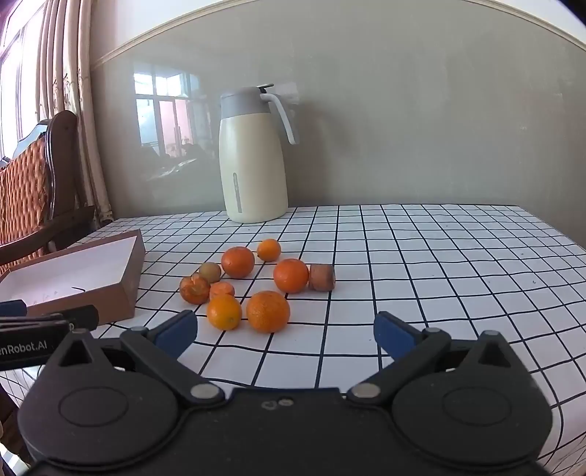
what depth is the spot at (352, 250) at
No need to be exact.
about 384 mm
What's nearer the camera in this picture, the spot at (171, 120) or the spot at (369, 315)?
the spot at (369, 315)
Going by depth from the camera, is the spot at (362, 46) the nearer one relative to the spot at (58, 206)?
yes
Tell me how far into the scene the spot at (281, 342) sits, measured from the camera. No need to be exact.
about 229 mm
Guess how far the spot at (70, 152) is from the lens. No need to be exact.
about 621 mm
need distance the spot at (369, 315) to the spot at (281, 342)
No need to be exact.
about 88 mm
